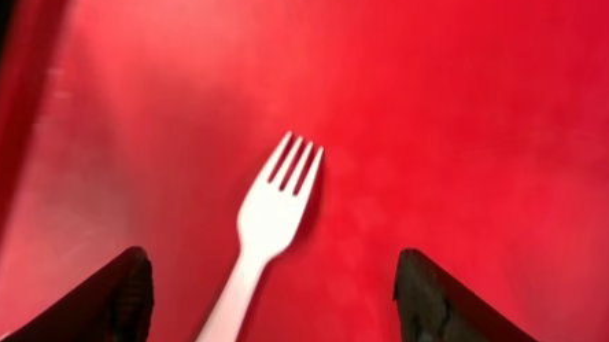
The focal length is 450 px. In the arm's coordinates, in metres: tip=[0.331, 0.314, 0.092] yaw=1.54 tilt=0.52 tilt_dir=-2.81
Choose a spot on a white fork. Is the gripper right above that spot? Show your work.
White fork: pixel (272, 209)
Spot straight below the gripper: (319, 199)
Gap right in the picture ~ -0.020 m
Gap up in the picture ~ -0.005 m
Picture right, in the arm's axes = (cos(yaw), sin(yaw)) = (cos(1.54), sin(1.54)) = (0.031, 1.000)
Picture up, in the arm's axes = (-sin(yaw), cos(yaw)) = (-1.000, 0.031)
Move = gap right * picture right + gap up * picture up = -0.020 * (0.031, 1.000) + (-0.005) * (-1.000, 0.031) = (0.004, -0.020) m
Target = tip + move = (0.331, 0.314) + (0.004, -0.020) = (0.335, 0.294) m
Length of the move = sqrt(0.004**2 + (-0.020)**2) = 0.02040 m
Lined up (within 0.02 m)? 0.02040 >= 0.02, so no
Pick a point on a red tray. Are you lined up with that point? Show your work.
Red tray: pixel (443, 13)
Spot straight below the gripper: (319, 199)
Gap right in the picture ~ 0.052 m
Gap up in the picture ~ 0.079 m
Picture right, in the arm's axes = (cos(yaw), sin(yaw)) = (cos(1.54), sin(1.54)) = (0.031, 1.000)
Picture up, in the arm's axes = (-sin(yaw), cos(yaw)) = (-1.000, 0.031)
Move = gap right * picture right + gap up * picture up = 0.052 * (0.031, 1.000) + 0.079 * (-1.000, 0.031) = (-0.077, 0.054) m
Target = tip + move = (0.331, 0.314) + (-0.077, 0.054) = (0.254, 0.368) m
Length of the move = sqrt((-0.077)**2 + 0.054**2) = 0.094 m
Lined up (within 0.02 m)? 0.094 >= 0.02, so no
